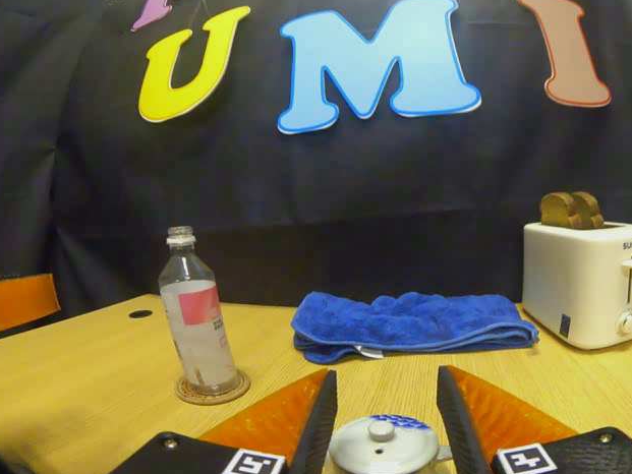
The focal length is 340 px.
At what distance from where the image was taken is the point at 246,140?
63.8cm

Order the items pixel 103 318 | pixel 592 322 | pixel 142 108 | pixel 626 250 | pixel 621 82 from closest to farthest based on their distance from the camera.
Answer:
pixel 626 250 < pixel 592 322 < pixel 621 82 < pixel 103 318 < pixel 142 108

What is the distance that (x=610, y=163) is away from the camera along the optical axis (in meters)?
0.428

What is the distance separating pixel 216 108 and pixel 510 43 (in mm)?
608

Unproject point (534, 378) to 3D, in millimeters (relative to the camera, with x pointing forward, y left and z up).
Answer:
(245, -206, -155)

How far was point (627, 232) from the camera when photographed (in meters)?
0.234

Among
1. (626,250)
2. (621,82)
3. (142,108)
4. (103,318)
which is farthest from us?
(142,108)

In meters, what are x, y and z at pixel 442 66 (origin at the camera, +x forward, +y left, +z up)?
(0.494, -0.207, 0.349)

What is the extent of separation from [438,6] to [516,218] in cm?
49.9

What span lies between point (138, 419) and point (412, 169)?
55.1 centimetres

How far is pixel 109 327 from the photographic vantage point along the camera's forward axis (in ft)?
1.873

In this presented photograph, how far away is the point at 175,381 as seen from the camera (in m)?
0.329

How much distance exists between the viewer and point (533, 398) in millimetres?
212

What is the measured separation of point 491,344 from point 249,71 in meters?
0.703

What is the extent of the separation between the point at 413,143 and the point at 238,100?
37.2 cm

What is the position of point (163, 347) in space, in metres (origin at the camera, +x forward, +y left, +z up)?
(0.451, 0.241, -0.183)

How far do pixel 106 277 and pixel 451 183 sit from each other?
93.1 centimetres

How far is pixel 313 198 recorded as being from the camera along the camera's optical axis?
60.1cm

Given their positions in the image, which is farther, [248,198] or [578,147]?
[248,198]

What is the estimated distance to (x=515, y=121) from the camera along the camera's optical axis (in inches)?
18.57

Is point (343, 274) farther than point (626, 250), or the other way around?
point (343, 274)

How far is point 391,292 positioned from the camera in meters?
0.580
